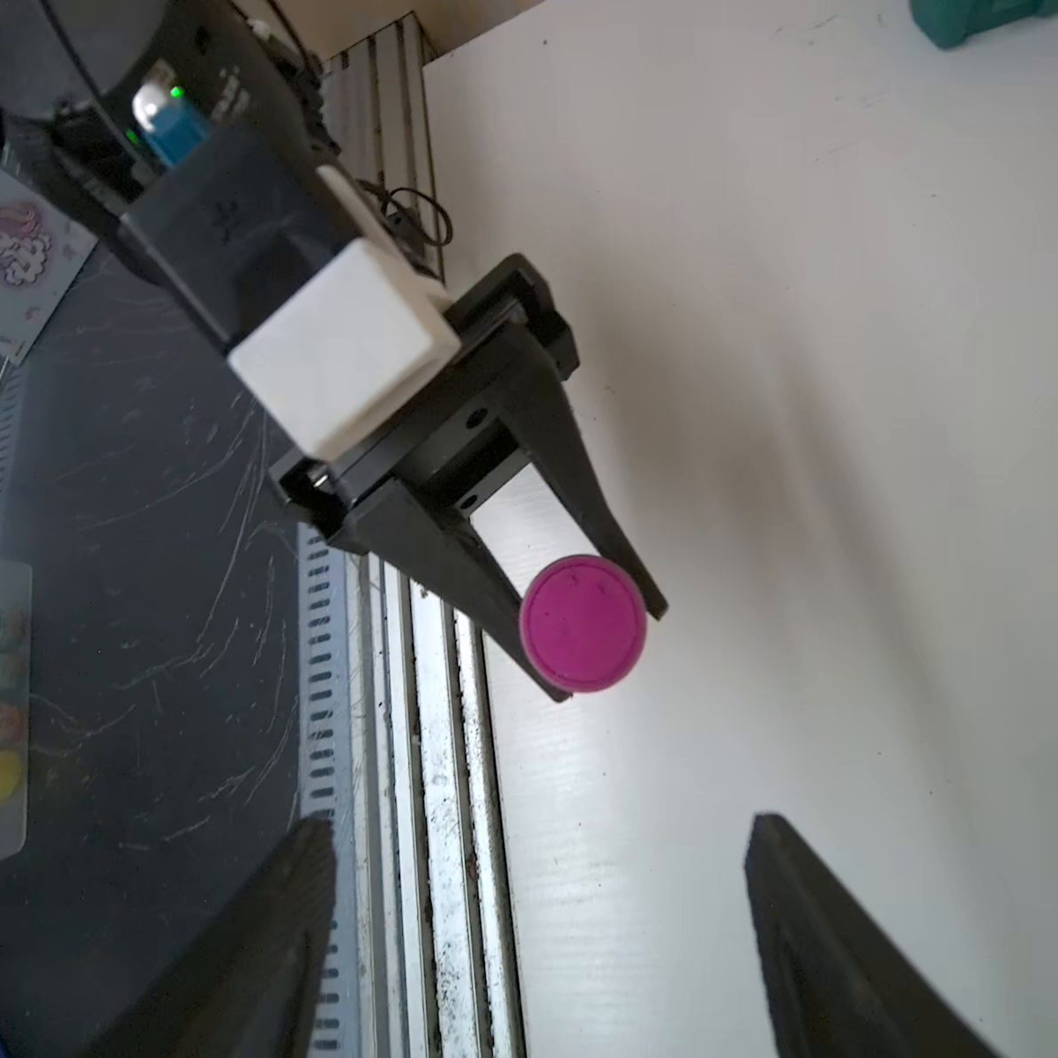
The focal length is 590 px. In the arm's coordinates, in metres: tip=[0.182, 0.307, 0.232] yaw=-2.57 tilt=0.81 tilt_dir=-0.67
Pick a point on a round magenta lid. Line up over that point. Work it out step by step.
Round magenta lid: at (580, 614)
Spot straight below the gripper: (675, 764)
Offset right in the picture: about -0.004 m
Offset up in the picture: about 0.044 m
Picture right, in the arm's axes = (cos(yaw), sin(yaw)) = (cos(-2.57), sin(-2.57)) = (-0.841, -0.541)
Picture up, in the arm's axes = (-sin(yaw), cos(yaw)) = (0.541, -0.841)
Move = offset right * picture right + offset up * picture up = -0.004 * (-0.841, -0.541) + 0.044 * (0.541, -0.841) = (0.027, -0.035) m
Target = tip + move = (0.182, 0.307) + (0.027, -0.035) = (0.209, 0.272) m
Length of the move = sqrt(0.027^2 + (-0.035)^2) = 0.044 m
Lined up already (within 0.02 m)? 0.044 >= 0.02, so no
